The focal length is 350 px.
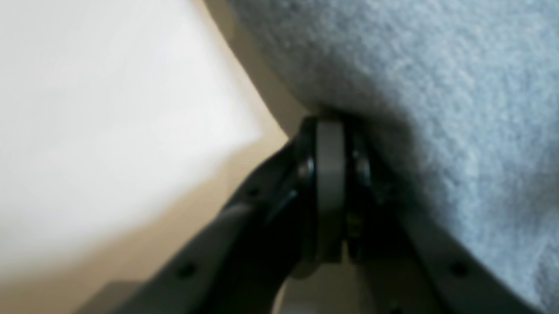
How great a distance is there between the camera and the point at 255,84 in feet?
0.39

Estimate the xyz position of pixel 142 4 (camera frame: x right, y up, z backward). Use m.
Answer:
(-0.042, 0.048, -0.115)

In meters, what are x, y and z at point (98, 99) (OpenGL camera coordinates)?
(-0.054, 0.017, -0.113)

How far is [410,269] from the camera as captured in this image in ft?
0.23

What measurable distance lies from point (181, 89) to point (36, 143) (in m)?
0.04

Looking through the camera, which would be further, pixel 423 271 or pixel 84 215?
pixel 84 215

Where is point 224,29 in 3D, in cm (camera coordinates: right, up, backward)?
(-1.8, 4.2, -11.7)

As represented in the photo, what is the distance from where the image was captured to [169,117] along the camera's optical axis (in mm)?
114

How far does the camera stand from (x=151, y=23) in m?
0.12

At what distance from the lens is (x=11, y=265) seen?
110 millimetres

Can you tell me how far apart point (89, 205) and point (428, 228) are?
9.7cm

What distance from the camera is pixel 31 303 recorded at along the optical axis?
11.1 cm

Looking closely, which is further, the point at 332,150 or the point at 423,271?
the point at 332,150

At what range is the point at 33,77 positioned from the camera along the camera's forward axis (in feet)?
0.37

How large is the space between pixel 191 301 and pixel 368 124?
0.226 feet

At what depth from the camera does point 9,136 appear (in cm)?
11.0

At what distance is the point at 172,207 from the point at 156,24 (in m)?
0.06

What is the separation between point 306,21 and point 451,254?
74mm

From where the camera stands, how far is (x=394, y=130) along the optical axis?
97mm

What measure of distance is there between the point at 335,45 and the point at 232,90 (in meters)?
0.04

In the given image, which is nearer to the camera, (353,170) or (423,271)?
(423,271)
